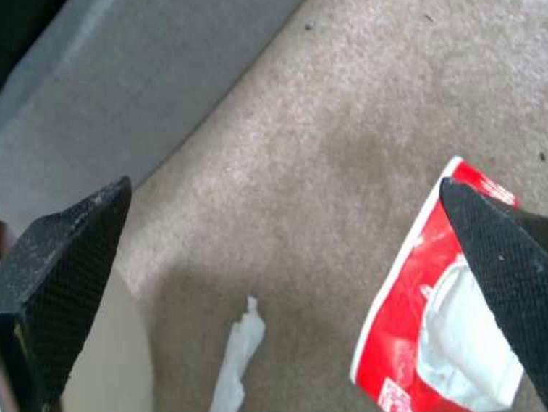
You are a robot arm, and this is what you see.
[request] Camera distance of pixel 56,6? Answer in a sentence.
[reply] Its depth is about 290 millimetres.
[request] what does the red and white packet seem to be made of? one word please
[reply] plastic
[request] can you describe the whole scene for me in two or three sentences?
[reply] a gripper with dark, ridged fingers is held over a beige, carpet-like floor. on the right there's a red packet with a white patch on it, and near the bottom there's a twisted white piece that looks like tissue. a grey padded-looking surface fills the upper left, and a pale rounded shape sits at the lower left.
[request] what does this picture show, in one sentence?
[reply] a view past two dark gripper fingers of a beige floor with a red and white packet and a crumpled white scrap on it.
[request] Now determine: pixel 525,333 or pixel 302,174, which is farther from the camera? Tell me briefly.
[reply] Farther: pixel 302,174
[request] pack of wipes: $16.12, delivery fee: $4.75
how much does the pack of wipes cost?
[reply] it costs $16.12
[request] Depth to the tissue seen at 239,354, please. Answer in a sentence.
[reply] The depth is 368 millimetres.
